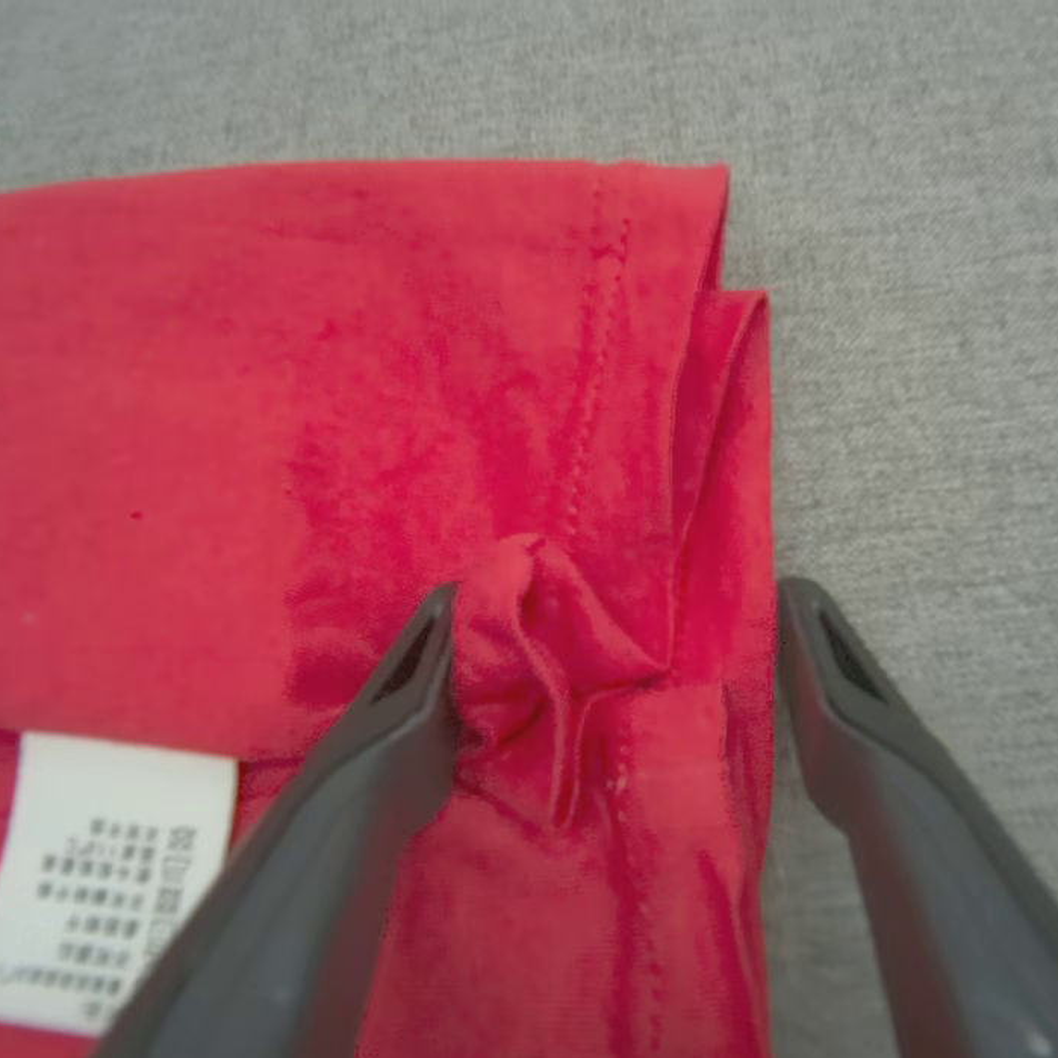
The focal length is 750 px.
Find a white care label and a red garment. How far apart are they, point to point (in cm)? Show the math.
White care label: pixel (121, 807), depth ≈ 8.6 cm
Red garment: pixel (82, 441), depth ≈ 10.4 cm
Difference across the image ≈ 4.8 cm
Depth difference = 10.4 - 8.6 = 1.8 cm
Total distance = √(difference across the image² + depth difference²) = √(4.8² + 1.8²) = 5.1 cm
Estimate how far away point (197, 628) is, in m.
0.093
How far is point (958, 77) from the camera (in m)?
0.122
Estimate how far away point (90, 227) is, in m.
0.113
